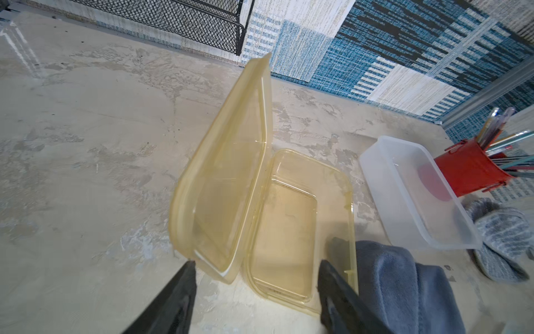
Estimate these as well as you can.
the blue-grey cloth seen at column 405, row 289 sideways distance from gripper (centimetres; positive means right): 15.5
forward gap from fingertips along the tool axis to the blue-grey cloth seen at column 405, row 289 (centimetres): 5.6
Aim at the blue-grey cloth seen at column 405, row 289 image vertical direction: down
